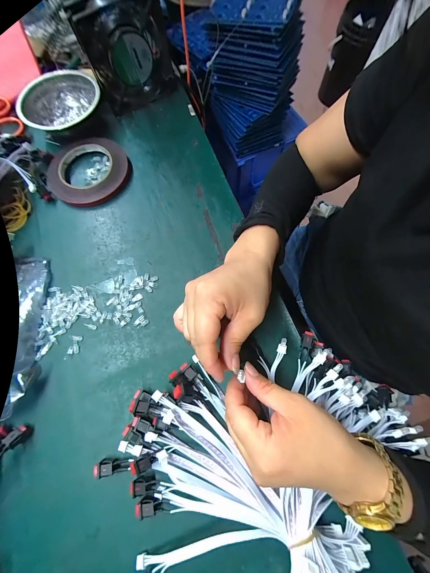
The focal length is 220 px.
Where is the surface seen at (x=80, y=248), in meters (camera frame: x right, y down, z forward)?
(-0.188, -0.053, 0.315)

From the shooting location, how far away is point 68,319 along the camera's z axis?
0.927 ft

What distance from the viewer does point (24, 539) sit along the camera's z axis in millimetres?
219

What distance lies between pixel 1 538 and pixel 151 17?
2.177 feet

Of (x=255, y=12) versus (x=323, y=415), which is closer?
(x=323, y=415)

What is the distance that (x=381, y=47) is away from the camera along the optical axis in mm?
926

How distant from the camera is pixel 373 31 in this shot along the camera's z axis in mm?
1259

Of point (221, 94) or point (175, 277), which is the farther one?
point (221, 94)

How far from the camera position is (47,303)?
11.39 inches

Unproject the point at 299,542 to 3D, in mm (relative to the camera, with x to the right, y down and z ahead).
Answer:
(70, 211, 185)

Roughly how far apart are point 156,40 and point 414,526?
0.690 m

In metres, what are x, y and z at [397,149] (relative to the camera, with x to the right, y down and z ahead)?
(0.146, -0.110, 0.180)

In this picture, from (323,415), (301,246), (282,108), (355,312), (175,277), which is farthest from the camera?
(282,108)

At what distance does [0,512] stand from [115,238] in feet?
1.044

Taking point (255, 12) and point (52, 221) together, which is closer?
point (52, 221)

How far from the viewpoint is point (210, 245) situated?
0.311 m

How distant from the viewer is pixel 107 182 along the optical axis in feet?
1.099

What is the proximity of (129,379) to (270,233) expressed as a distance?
0.751 feet

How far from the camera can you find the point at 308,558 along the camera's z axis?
0.587 ft

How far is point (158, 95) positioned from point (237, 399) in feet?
1.612

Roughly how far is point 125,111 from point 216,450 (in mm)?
522

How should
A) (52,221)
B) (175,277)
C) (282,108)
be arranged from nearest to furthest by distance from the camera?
1. (175,277)
2. (52,221)
3. (282,108)

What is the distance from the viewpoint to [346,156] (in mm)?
256
